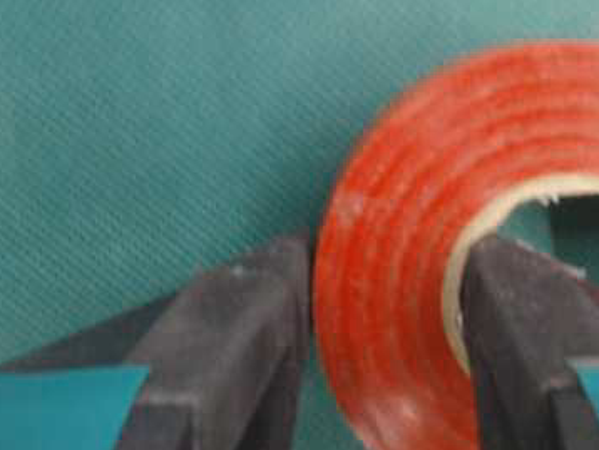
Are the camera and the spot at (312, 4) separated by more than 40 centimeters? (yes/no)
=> No.
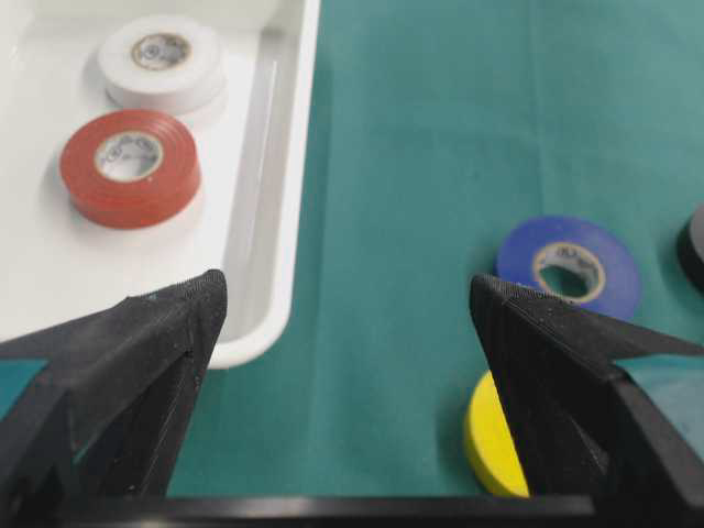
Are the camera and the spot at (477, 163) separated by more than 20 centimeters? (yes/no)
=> Yes.
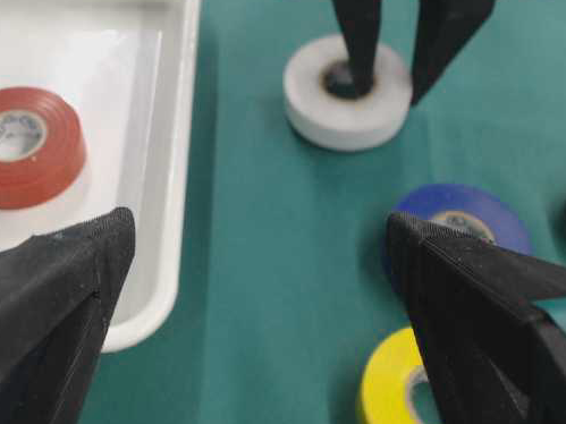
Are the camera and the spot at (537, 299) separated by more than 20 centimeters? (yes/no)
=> No.
